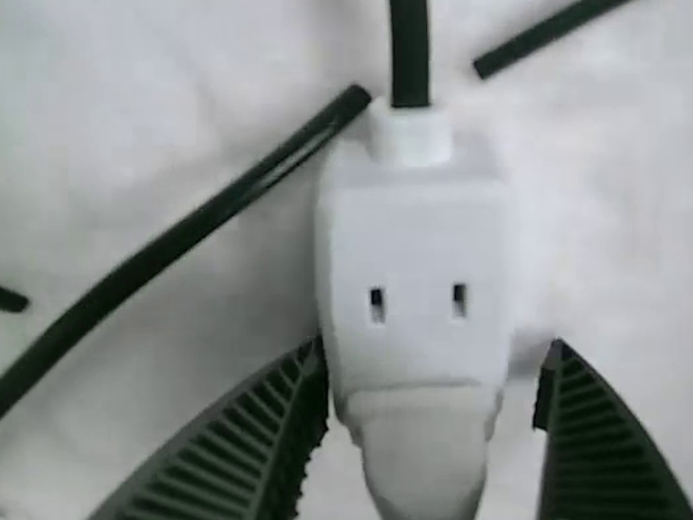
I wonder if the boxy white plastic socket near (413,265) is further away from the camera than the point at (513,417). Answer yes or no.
No

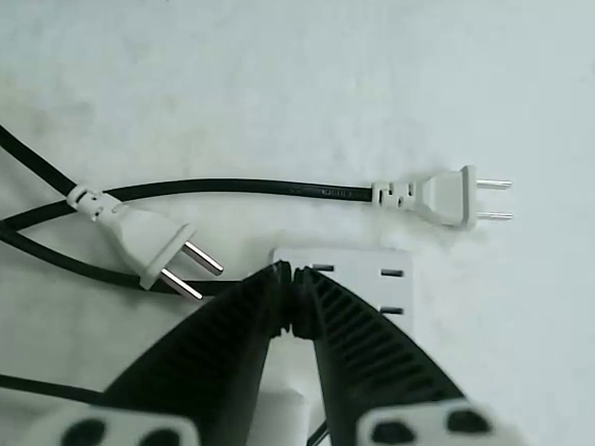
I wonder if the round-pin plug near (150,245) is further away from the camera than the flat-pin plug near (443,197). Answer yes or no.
No

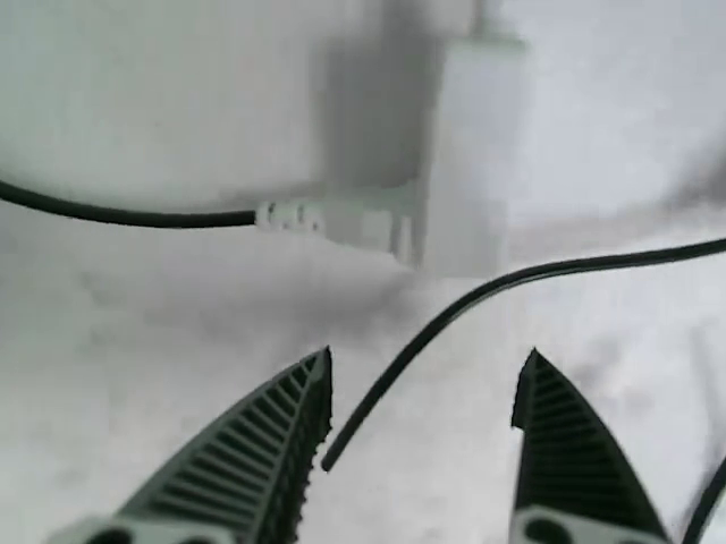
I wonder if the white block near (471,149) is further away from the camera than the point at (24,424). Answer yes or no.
No

